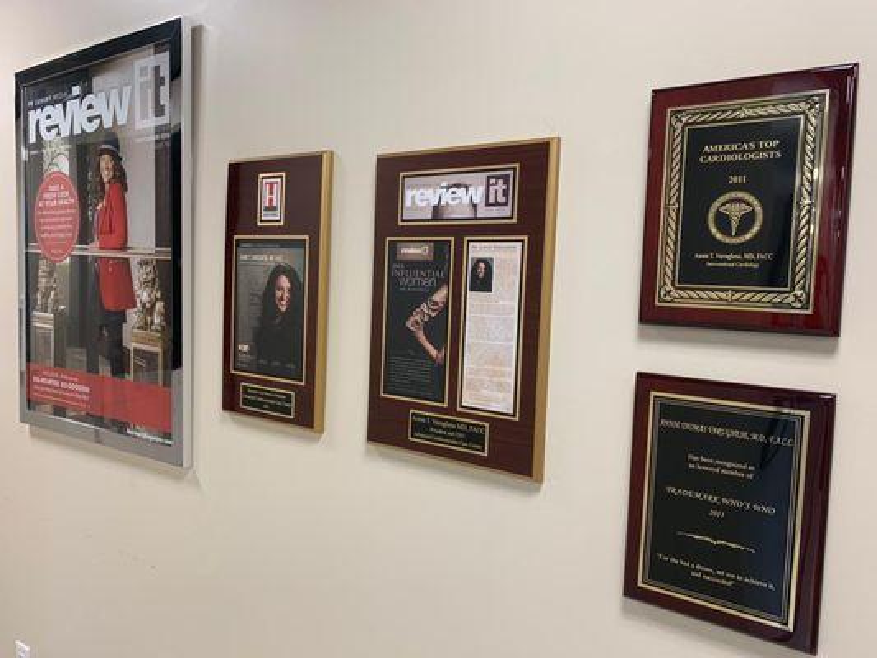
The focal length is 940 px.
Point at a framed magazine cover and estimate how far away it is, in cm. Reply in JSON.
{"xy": [107, 242], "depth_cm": 234.3}
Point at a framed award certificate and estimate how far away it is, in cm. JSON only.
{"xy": [464, 303], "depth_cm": 173.7}
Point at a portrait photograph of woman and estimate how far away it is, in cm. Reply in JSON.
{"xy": [270, 308], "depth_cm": 202.4}
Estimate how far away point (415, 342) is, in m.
1.800
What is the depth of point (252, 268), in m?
2.055
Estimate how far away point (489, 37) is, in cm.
170.5
